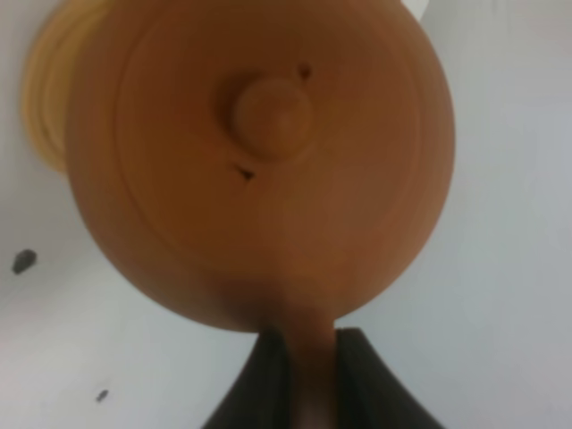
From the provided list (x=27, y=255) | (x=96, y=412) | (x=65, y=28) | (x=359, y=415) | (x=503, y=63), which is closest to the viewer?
(x=359, y=415)

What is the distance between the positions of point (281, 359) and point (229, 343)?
0.322 metres

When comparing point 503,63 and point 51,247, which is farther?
point 503,63

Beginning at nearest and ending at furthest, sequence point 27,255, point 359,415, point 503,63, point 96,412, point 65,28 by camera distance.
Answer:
point 359,415 → point 65,28 → point 27,255 → point 96,412 → point 503,63

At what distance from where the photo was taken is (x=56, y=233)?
0.724 feet

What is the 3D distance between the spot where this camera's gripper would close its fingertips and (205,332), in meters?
0.267

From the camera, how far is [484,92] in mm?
435

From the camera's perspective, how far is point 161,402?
35.4cm

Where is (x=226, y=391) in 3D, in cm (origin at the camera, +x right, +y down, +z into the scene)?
(-4.9, 14.1, 44.1)

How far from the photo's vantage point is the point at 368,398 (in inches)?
3.42

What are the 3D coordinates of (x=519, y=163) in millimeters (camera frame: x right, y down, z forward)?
(181, -41, 430)

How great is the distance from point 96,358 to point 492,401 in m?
0.335

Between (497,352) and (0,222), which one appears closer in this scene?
(0,222)

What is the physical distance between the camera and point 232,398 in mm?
89

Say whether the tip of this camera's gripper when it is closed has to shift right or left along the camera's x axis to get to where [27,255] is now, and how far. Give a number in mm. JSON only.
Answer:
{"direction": "left", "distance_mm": 101}

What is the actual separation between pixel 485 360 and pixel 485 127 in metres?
0.193

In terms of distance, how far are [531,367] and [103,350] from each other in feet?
1.132

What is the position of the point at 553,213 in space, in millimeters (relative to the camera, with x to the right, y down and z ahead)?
(208, -2, 430)

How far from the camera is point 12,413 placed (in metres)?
0.240

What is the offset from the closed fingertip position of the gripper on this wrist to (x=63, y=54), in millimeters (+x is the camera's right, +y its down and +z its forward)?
(-72, -80, 49)

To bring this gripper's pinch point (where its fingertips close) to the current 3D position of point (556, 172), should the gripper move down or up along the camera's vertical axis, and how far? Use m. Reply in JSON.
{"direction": "up", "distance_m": 0.063}

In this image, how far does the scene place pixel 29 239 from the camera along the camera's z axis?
0.684 feet

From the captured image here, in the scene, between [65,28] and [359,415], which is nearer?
[359,415]

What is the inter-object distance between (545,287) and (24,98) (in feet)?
1.330

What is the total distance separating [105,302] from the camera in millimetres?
270

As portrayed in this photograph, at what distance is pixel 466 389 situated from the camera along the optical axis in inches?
18.13

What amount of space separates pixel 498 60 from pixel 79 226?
34.4 centimetres
